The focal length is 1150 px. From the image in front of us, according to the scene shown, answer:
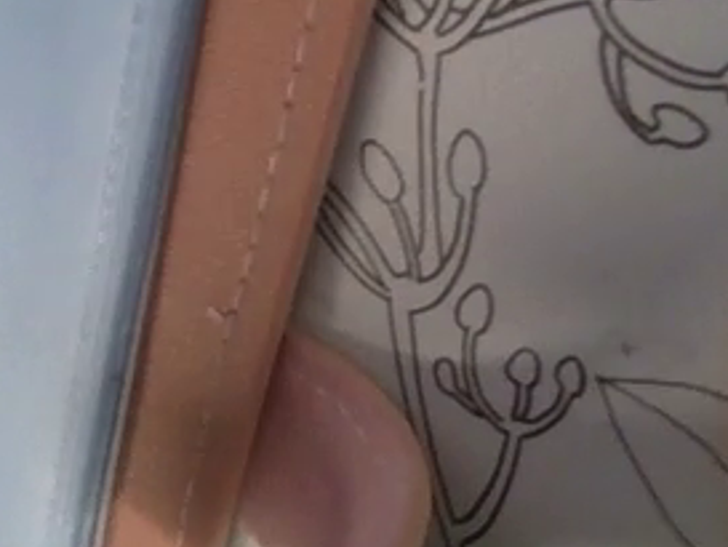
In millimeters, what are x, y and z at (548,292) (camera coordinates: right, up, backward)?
(12, -1, -80)

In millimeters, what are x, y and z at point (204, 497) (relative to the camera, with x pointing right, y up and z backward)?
(-14, -19, -99)

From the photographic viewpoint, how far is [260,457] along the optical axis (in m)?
0.096

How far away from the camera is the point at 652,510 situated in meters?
0.083

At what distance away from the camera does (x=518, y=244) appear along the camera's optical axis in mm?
80

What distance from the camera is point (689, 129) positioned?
7.1 cm

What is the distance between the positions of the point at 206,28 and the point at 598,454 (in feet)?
0.133

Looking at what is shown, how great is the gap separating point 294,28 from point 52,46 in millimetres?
21

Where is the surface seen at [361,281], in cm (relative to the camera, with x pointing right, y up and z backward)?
(-0.1, -0.1, -8.8)

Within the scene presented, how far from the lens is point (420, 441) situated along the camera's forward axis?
0.091m

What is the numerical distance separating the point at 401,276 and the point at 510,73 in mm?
18

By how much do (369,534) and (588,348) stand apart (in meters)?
0.021

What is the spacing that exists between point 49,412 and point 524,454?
4.3 cm

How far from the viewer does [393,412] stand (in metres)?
0.090

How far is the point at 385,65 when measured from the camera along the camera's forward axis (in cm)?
8.0

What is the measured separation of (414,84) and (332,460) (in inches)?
1.20

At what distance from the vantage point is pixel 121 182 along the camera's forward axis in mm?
87

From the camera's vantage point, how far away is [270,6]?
7.8 centimetres
